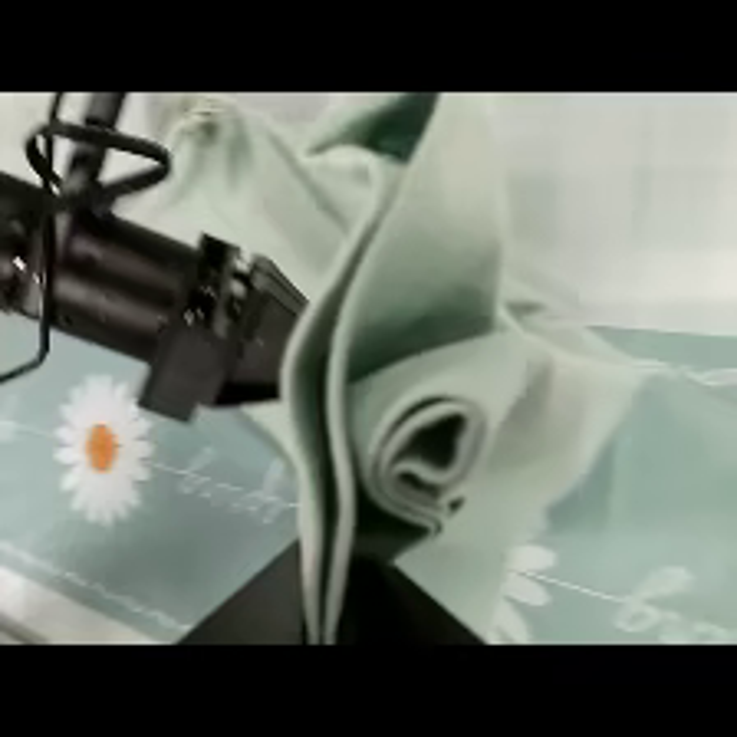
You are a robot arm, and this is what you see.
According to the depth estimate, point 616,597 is 0.377 m from the camera.
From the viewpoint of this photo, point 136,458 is 0.593 m away.
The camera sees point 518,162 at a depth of 0.415 m.
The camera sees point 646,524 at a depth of 0.371 m.
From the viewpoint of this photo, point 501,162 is 0.421 m away.
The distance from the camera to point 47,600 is 0.651 m.
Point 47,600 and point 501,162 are 0.507 m apart.
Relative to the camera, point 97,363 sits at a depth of 0.625 m.
